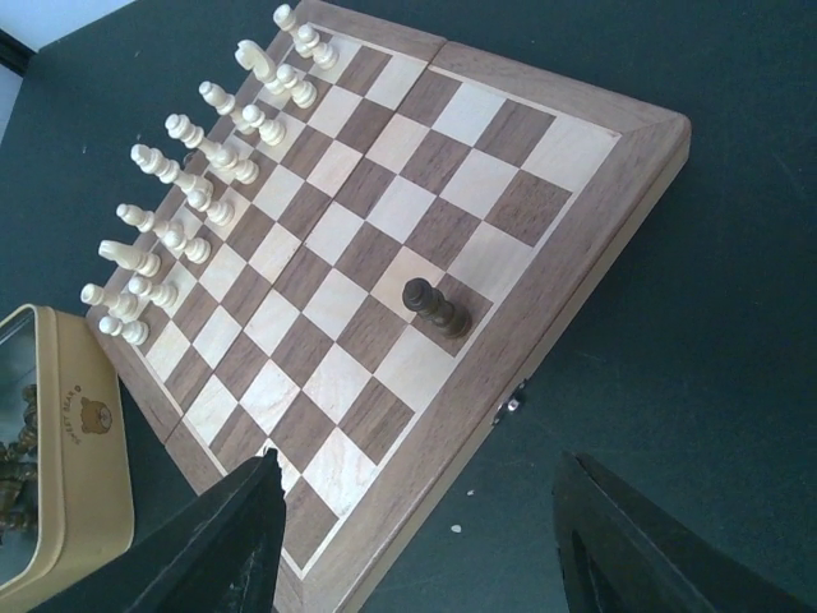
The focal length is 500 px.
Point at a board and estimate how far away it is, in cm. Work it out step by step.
Location: (466, 169)
Endpoints: (197, 490), (508, 60)
Span in the image = √((508 − 197)² + (490 − 60)²) = 531 px
Real span ≈ 28.6 cm
Depth = focal length × real span / span in the image = 500 × 28.6 / 531 = 26.9 cm
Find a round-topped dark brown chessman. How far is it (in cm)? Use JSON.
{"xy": [424, 299], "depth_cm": 19.3}
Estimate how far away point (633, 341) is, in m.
0.219
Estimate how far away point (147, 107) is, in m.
0.465
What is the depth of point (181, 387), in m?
0.300
